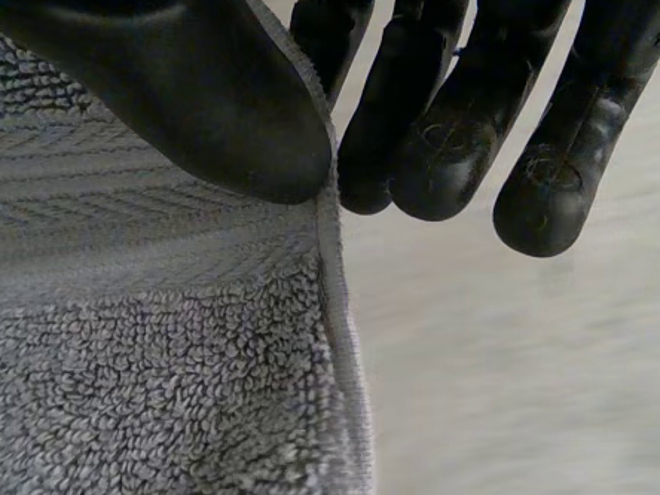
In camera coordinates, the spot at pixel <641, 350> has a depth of 500mm.
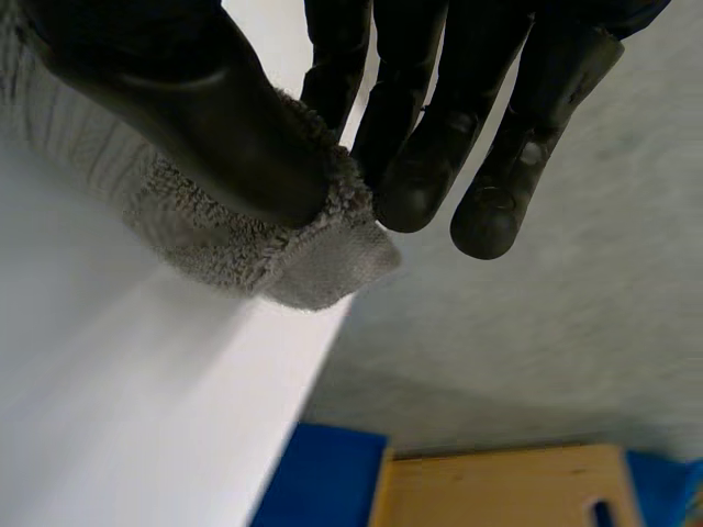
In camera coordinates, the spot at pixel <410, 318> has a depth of 724mm.
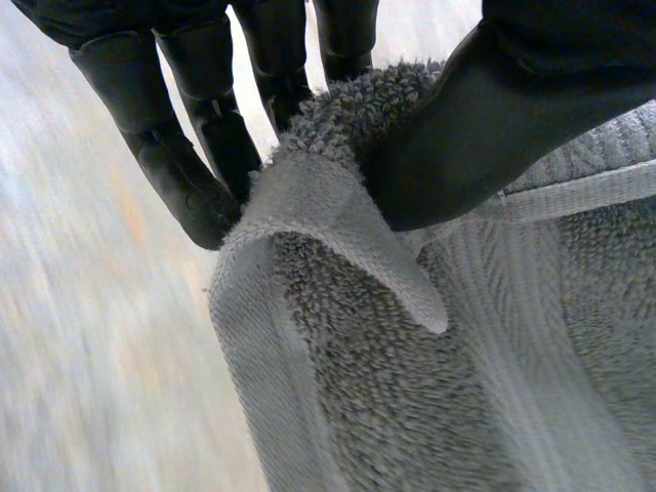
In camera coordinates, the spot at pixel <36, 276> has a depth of 450mm.
